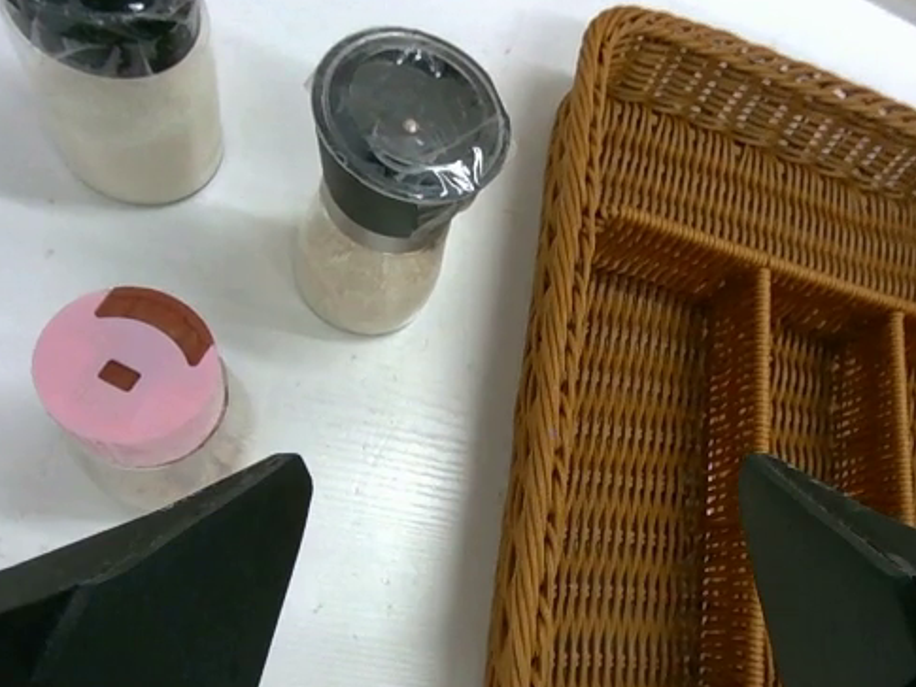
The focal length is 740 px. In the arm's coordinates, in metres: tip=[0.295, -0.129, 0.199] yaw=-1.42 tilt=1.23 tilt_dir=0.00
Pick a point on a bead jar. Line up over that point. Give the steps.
Bead jar: pixel (131, 378)
Going straight down, the gripper lands at: (368, 557)
Offset right in the image ~ -0.086 m
Offset up in the image ~ 0.036 m
Image right, in the arm's axes = (cos(yaw), sin(yaw)) = (cos(-1.42), sin(-1.42)) = (0.150, -0.989)
Image up, in the arm's axes = (-sin(yaw), cos(yaw)) = (0.989, 0.150)
Move = offset right * image right + offset up * image up = -0.086 * (0.150, -0.989) + 0.036 * (0.989, 0.150) = (0.023, 0.090) m
Goal = tip + move = (0.295, -0.129) + (0.023, 0.090) = (0.318, -0.039) m
Length of the move = sqrt(0.023**2 + 0.090**2) = 0.093 m
Lined up before moving (within 0.02 m)? 0.093 >= 0.02, so no
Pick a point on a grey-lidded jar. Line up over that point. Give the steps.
Grey-lidded jar: pixel (412, 123)
Going straight down, the gripper lands at: (368, 557)
Offset right in the image ~ -0.016 m, after correcting for the viewing angle (in raw pixels, the point is right of the landing spot)
Offset up in the image ~ 0.119 m
Image right, in the arm's axes = (cos(yaw), sin(yaw)) = (cos(-1.42), sin(-1.42)) = (0.150, -0.989)
Image up, in the arm's axes = (-sin(yaw), cos(yaw)) = (0.989, 0.150)
Move = offset right * image right + offset up * image up = -0.016 * (0.150, -0.989) + 0.119 * (0.989, 0.150) = (0.115, 0.034) m
Goal = tip + move = (0.295, -0.129) + (0.115, 0.034) = (0.410, -0.095) m
Length of the move = sqrt(0.115**2 + 0.034**2) = 0.120 m
Lined up before moving (within 0.02 m)? 0.120 >= 0.02, so no
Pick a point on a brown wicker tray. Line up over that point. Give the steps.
Brown wicker tray: pixel (786, 267)
Going straight down, the gripper lands at: (368, 557)
Offset right in the image ~ 0.181 m
Offset up in the image ~ 0.137 m
Image right, in the arm's axes = (cos(yaw), sin(yaw)) = (cos(-1.42), sin(-1.42)) = (0.150, -0.989)
Image up, in the arm's axes = (-sin(yaw), cos(yaw)) = (0.989, 0.150)
Move = offset right * image right + offset up * image up = 0.181 * (0.150, -0.989) + 0.137 * (0.989, 0.150) = (0.163, -0.158) m
Goal = tip + move = (0.295, -0.129) + (0.163, -0.158) = (0.458, -0.287) m
Length of the move = sqrt(0.163**2 + (-0.158)**2) = 0.227 m
Lined up before moving (within 0.02 m)? 0.227 >= 0.02, so no
